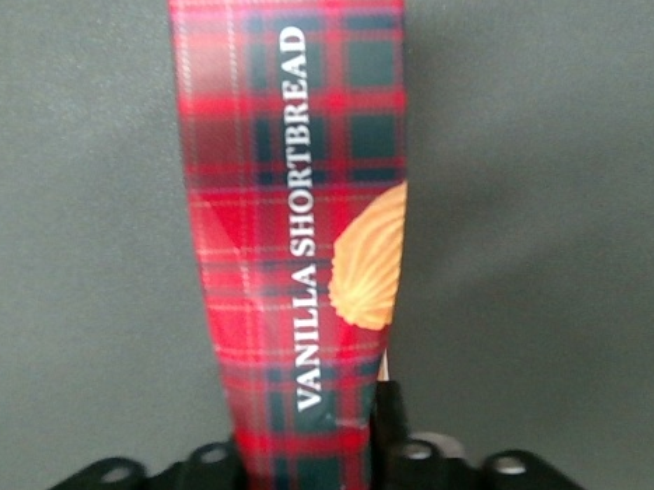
the red cookie box located at (287, 238) to the point at (369, 244) straight line	0.6 inches
depth of the red cookie box located at (287, 238)	3.7 inches
dist the point at (209, 112) to the point at (70, 13)	5.2 inches
the point at (153, 289) depth estimate	8.1 inches
